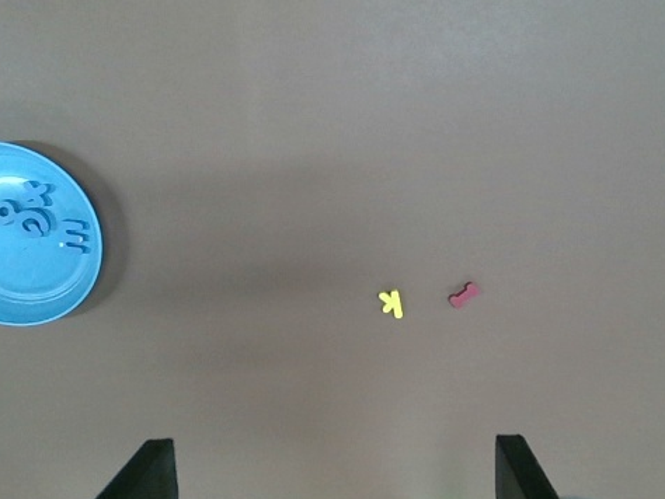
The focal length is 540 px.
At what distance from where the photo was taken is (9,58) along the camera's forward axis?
0.56 m

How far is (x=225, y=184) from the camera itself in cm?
58.5

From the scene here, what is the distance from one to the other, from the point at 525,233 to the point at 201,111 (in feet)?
1.21

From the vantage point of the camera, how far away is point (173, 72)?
555mm

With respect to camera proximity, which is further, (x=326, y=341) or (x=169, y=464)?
(x=326, y=341)

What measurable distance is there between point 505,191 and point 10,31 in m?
0.52

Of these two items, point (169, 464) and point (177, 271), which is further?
point (177, 271)

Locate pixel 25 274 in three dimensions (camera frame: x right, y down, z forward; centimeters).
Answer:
(-33.2, 2.7, 61.2)

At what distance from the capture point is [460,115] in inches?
21.76

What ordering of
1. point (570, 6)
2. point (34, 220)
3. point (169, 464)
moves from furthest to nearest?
1. point (34, 220)
2. point (570, 6)
3. point (169, 464)

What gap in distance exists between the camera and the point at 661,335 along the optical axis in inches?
23.96

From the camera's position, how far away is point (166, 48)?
0.55 meters

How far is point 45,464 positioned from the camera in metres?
0.69

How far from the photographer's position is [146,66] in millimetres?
555

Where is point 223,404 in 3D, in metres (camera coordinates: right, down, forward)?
(-0.129, 0.185, 0.659)

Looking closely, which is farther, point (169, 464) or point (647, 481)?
point (647, 481)

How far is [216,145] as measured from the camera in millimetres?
574

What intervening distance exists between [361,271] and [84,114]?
33.0cm

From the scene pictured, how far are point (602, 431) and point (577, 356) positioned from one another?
0.367 ft

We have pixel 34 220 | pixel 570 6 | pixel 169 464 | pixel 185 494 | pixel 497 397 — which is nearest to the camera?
pixel 169 464

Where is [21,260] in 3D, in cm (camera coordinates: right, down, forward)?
(-33.5, 1.1, 60.8)

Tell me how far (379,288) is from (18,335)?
41.7 centimetres

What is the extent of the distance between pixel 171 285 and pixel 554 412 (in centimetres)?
47.8
